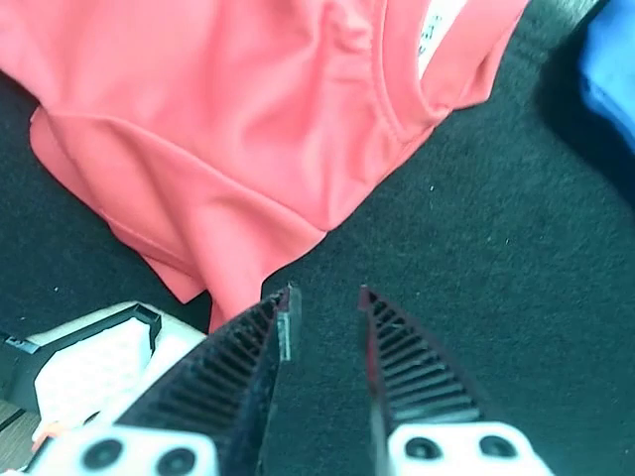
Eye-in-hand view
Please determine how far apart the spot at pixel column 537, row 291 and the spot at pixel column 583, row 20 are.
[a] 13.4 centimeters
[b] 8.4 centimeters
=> [a] 13.4 centimeters
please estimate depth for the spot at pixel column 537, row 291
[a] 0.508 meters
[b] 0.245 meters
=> [b] 0.245 meters
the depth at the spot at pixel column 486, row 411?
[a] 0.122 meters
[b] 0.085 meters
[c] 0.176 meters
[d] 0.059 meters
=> [b] 0.085 meters
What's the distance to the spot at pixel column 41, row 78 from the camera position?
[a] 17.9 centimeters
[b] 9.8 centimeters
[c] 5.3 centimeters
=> [a] 17.9 centimeters
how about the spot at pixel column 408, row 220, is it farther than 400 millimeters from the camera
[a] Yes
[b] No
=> [b] No
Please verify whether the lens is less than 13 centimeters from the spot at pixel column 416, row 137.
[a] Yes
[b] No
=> [b] No
